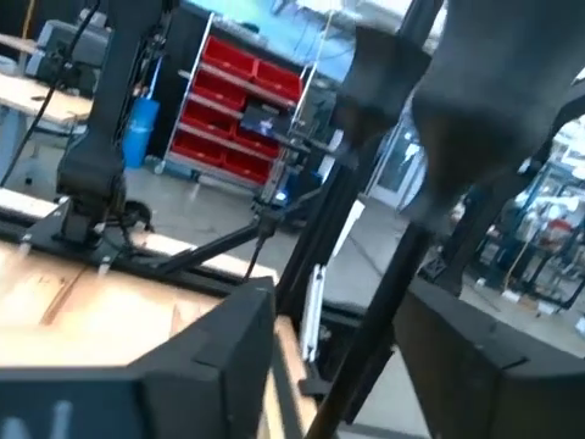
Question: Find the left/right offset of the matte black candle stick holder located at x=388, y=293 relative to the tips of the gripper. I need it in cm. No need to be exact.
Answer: About 1 cm to the right.

